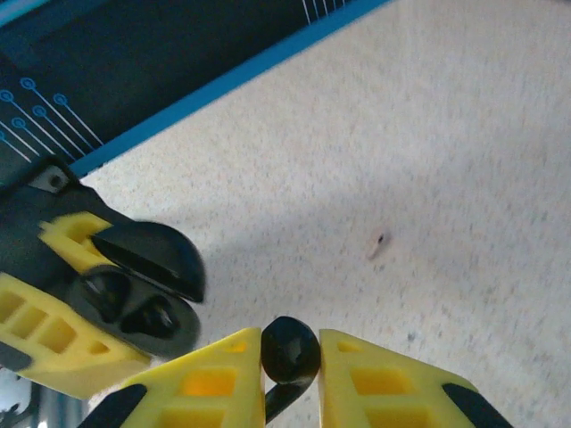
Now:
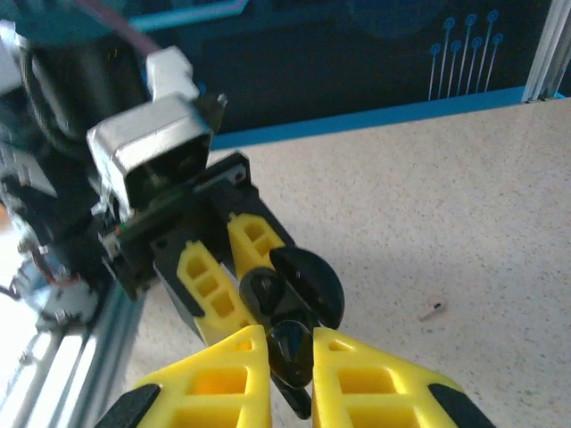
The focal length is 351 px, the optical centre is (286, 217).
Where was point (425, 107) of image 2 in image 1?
[307, 33]
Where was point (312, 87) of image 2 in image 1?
[184, 54]
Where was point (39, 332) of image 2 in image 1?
out of view
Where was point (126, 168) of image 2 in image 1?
out of view
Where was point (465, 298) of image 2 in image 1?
[405, 219]
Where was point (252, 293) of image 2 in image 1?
moved
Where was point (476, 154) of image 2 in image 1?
[372, 65]
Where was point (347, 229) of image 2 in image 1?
[270, 193]
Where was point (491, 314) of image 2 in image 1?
[434, 225]
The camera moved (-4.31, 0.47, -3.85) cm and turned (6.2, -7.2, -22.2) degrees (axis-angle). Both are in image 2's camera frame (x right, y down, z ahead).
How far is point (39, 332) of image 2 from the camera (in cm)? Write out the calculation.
Same point in image 1: out of view, so can't triangulate
Depth: about 38.7 cm
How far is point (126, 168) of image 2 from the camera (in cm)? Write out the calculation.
Same point in image 1: out of view, so can't triangulate
Depth: about 12.7 cm
